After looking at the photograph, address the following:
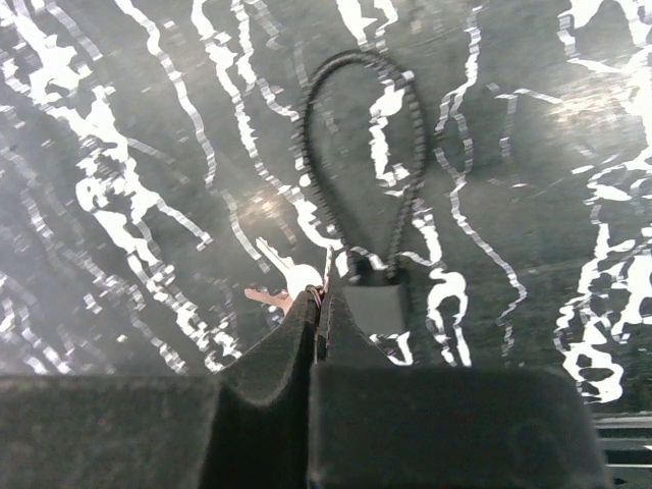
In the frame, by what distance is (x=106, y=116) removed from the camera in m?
0.245

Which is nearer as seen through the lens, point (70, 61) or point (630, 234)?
point (630, 234)

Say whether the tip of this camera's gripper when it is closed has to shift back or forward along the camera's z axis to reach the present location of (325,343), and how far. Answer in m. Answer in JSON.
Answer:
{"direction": "back", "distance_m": 0.055}

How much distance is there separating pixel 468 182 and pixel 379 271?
68mm

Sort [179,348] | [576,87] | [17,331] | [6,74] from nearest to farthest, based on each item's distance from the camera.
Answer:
[576,87]
[6,74]
[179,348]
[17,331]

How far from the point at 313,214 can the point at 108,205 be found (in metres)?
0.135

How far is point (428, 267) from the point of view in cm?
22.9

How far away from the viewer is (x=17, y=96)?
257 millimetres

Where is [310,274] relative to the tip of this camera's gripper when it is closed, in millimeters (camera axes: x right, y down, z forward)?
(-7, -2, 107)

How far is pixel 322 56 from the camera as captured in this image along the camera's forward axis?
193 mm

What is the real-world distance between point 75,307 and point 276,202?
0.684ft

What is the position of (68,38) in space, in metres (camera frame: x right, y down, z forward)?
(-0.130, -0.104, 0.228)

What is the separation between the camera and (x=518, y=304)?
0.223 metres

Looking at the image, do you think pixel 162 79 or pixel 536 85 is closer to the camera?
pixel 536 85

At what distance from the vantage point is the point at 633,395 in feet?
0.748

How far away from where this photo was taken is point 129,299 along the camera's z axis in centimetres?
31.9

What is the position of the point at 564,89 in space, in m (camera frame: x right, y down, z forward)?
(0.094, -0.061, 0.169)

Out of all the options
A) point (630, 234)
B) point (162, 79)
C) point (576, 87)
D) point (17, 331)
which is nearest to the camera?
point (576, 87)

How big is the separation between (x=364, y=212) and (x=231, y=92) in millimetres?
87

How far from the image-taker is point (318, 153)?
216 mm

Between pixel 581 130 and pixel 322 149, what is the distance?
11.3 centimetres

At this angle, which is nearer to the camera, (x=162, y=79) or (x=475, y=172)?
(x=475, y=172)

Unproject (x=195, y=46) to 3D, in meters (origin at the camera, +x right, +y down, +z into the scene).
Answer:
(-0.061, -0.093, 0.209)

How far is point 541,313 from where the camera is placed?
0.221 meters

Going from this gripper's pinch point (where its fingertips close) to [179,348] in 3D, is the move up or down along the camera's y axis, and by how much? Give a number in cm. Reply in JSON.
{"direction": "down", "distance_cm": 5.8}

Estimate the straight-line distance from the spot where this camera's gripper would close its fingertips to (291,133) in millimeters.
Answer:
100

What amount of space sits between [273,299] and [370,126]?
0.125 metres
